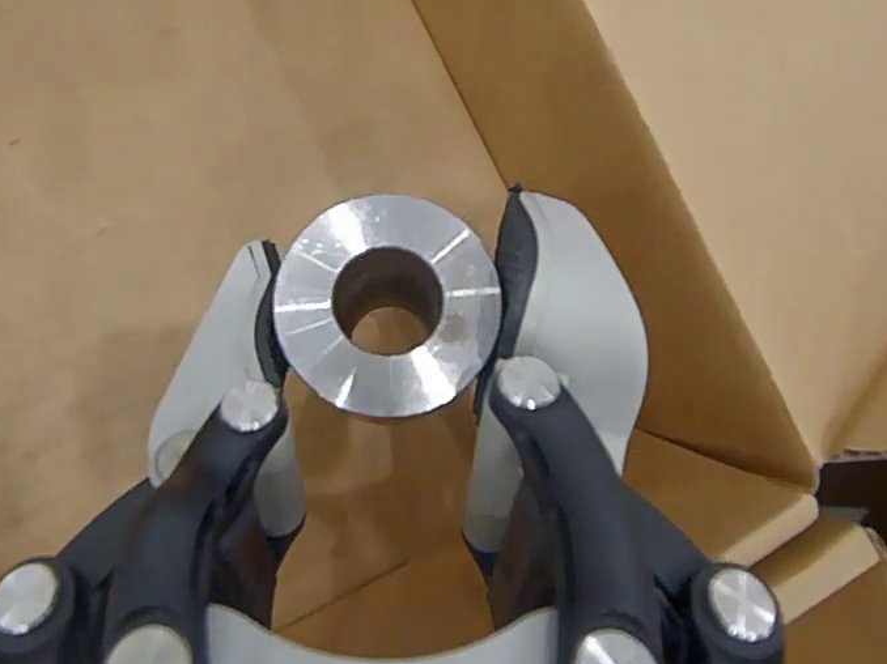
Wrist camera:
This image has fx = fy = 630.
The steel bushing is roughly 40 millimetres across.
